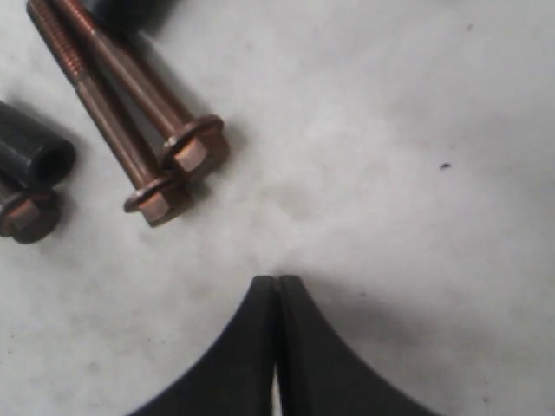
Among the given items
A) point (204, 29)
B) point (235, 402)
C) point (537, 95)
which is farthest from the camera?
point (204, 29)

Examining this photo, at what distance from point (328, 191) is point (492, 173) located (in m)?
0.040

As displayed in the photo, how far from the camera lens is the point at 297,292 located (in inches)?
4.05

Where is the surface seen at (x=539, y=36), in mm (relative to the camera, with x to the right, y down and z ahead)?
(57, -33, 93)

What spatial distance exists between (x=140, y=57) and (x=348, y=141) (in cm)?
6.3

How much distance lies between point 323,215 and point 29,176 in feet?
0.289

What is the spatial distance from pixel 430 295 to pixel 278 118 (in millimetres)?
63

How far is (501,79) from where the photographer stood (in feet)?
0.319

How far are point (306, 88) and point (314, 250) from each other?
4.5cm

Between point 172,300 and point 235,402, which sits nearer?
point 235,402

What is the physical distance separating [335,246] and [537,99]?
0.060 meters

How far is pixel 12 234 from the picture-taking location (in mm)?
135

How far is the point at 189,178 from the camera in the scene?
0.388 ft

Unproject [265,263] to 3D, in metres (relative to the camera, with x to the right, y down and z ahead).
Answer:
(-0.004, 0.022, 0.127)

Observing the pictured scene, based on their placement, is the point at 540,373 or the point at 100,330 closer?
the point at 540,373

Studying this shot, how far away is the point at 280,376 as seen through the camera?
100 mm

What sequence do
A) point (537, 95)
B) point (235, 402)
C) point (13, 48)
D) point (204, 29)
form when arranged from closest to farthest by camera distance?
point (235, 402) → point (537, 95) → point (204, 29) → point (13, 48)

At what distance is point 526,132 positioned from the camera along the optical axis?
0.098m

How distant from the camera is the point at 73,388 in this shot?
0.162 m

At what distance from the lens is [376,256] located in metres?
0.116

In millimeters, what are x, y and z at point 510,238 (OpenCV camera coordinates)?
(57, 12, 105)

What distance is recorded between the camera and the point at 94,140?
13.6 centimetres
